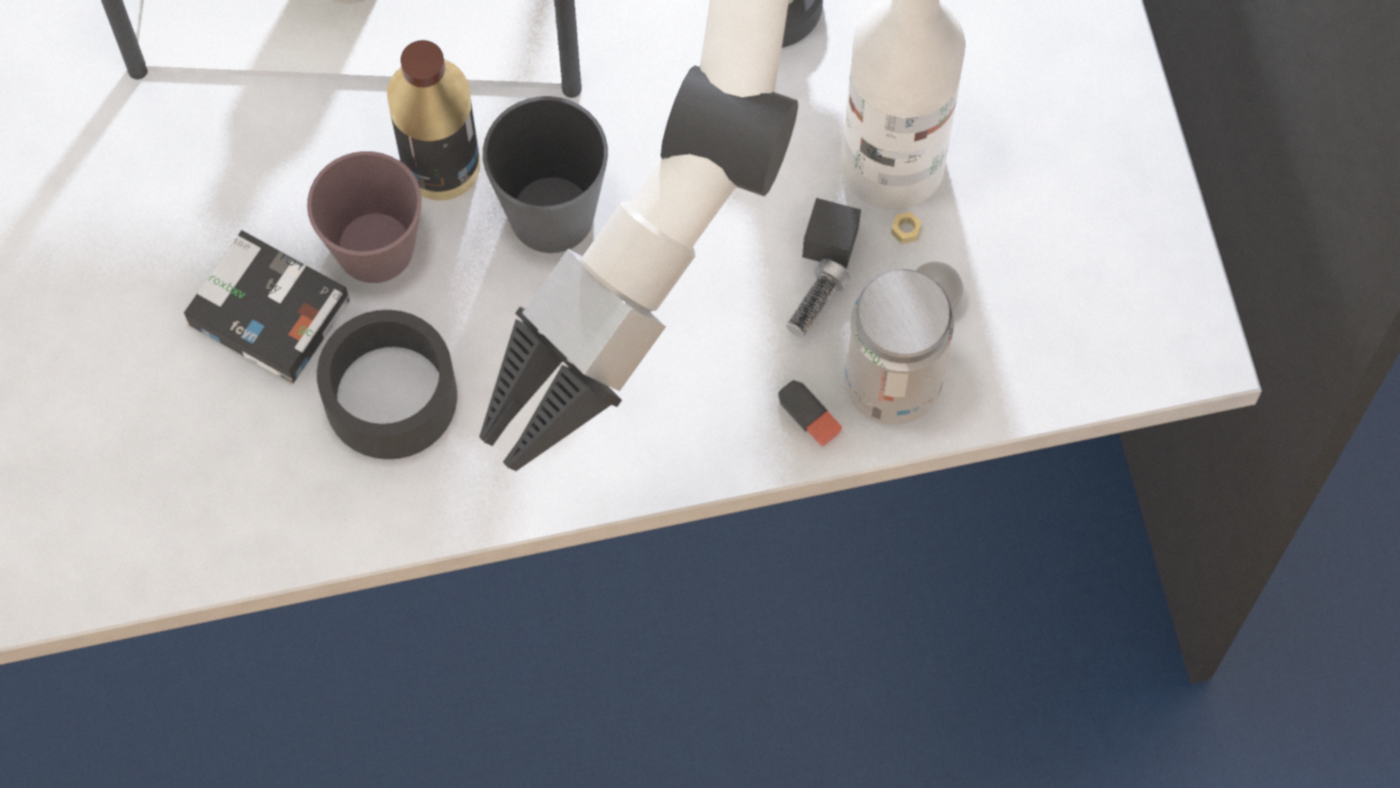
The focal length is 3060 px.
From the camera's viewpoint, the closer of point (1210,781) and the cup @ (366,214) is the cup @ (366,214).
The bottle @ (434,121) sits 211cm from the camera.
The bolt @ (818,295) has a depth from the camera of 217cm.
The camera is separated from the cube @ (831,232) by 217cm.
